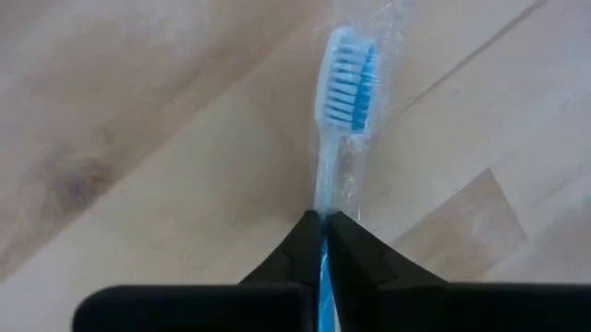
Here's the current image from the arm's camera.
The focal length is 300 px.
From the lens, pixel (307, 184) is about 0.108 meters away.
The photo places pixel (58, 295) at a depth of 0.106 meters.
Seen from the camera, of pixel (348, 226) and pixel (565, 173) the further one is pixel (565, 173).
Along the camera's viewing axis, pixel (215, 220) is 0.107 meters out.
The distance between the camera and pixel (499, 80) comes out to 0.106 meters.
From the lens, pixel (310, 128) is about 0.102 meters away.
